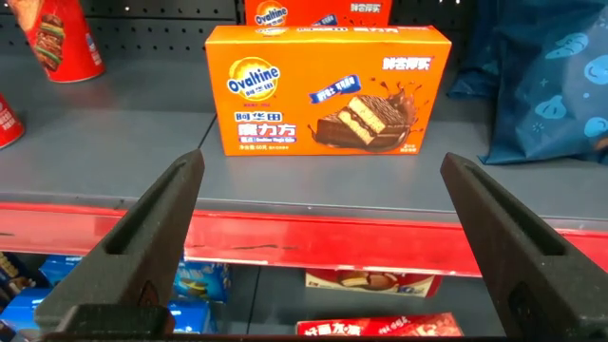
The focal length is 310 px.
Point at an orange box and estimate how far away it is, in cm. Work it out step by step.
Location: (326, 89)
Opposite edges: (213, 90), (436, 90)
Apparent size = 436 - 213 = 223 px
Real size ≈ 18.5 cm
Depth = focal length · real size / apparent size = 310 · 18.5 / 223 = 25.7 cm
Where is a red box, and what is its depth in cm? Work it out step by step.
Location: (438, 324)
Opposite edges: (296, 324), (457, 324)
Apparent size = 457 - 296 = 161 px
Real size ≈ 25.7 cm
Depth = focal length · real size / apparent size = 310 · 25.7 / 161 = 49.5 cm
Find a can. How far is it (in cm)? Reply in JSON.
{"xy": [51, 20], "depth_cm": 35.9}
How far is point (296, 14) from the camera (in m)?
0.391
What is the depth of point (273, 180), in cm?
26.2
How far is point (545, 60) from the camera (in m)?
0.263
